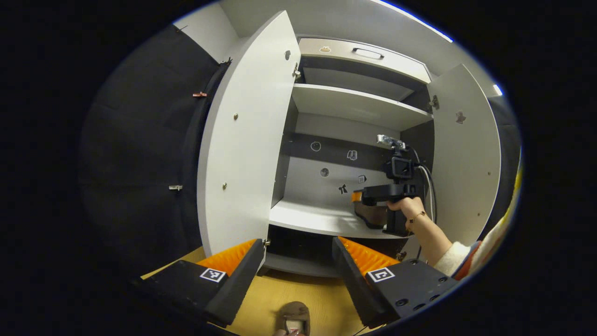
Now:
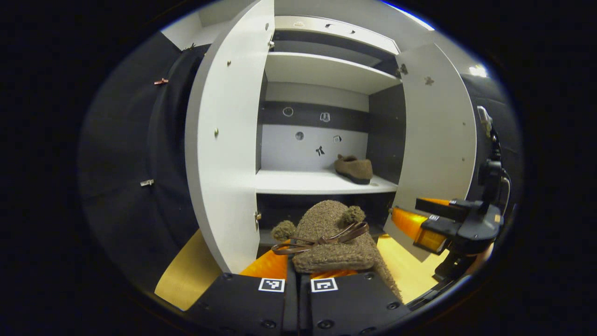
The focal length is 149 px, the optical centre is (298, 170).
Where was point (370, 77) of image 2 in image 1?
[398, 113]
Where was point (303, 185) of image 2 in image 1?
[314, 225]
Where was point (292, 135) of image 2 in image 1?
[317, 171]
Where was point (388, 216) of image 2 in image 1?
hidden
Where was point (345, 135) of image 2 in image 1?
[370, 175]
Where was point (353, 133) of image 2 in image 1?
[379, 173]
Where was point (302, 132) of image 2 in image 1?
[327, 168]
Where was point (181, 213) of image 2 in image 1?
hidden
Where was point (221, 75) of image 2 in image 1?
[222, 132]
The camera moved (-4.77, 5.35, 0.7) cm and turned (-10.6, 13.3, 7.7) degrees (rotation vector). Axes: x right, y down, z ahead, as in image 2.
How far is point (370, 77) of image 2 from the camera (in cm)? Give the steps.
In image 1: (398, 113)
Lens distortion: too large to triangulate
Estimated depth ≈ 40.1 cm
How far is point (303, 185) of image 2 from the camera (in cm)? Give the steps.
In image 1: (314, 225)
Lens distortion: too large to triangulate
Estimated depth ≈ 42.5 cm
